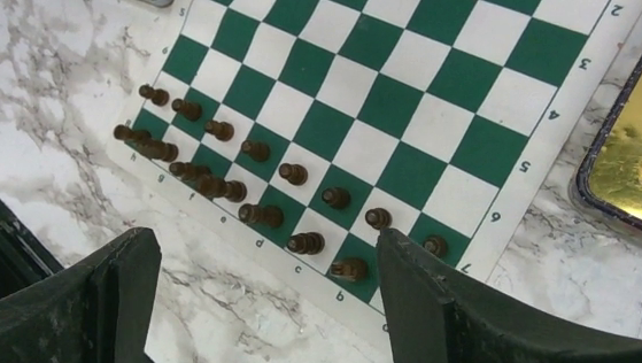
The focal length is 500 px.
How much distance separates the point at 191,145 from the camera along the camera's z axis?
0.416 meters

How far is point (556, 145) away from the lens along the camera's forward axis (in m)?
0.320

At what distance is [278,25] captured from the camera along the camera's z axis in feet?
1.310

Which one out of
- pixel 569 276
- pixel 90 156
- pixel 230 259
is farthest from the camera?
pixel 90 156

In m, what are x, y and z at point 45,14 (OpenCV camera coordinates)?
(-0.292, -0.177, 0.501)

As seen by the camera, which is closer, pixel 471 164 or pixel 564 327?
pixel 564 327

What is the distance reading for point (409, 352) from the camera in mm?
114

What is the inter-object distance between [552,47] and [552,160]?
7.4 centimetres

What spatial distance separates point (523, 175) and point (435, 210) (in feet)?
0.192

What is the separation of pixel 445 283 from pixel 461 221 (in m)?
0.245

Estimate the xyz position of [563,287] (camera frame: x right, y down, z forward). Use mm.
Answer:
(146, 64, 313)

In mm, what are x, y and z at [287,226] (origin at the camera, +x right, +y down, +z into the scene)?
(-26, 34, 377)

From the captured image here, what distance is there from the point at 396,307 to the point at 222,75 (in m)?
0.329

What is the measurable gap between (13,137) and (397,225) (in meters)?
0.410

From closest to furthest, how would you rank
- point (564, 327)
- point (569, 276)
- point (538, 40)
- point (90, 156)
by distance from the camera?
point (564, 327), point (569, 276), point (538, 40), point (90, 156)

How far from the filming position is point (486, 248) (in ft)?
1.077

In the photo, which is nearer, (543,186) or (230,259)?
(543,186)

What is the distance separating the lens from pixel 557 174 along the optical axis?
32.2 cm

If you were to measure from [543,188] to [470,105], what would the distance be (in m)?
0.071

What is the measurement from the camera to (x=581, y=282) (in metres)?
0.310

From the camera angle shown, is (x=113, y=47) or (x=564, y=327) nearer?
(x=564, y=327)

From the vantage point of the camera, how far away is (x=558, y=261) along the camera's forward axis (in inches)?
12.42

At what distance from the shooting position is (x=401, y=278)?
12.1cm
